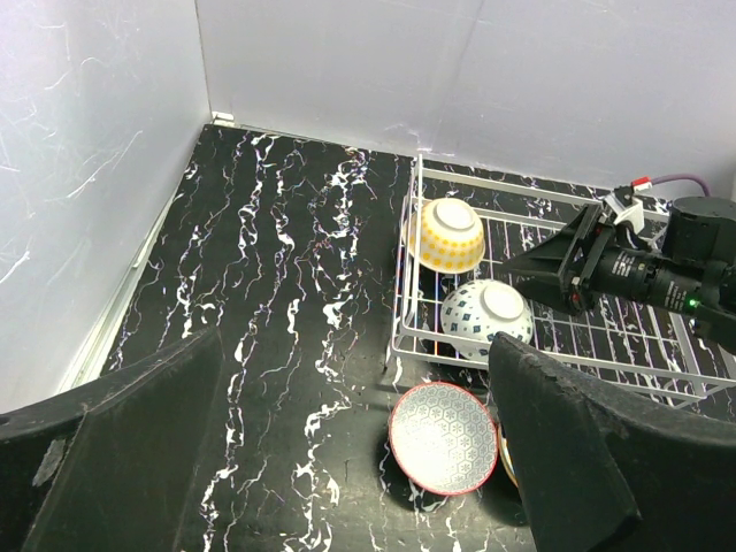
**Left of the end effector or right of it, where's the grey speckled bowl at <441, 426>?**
Right

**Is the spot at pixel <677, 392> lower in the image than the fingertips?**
Yes

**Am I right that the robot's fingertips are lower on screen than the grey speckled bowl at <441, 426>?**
No

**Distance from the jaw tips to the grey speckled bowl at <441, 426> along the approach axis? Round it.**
0.12 m

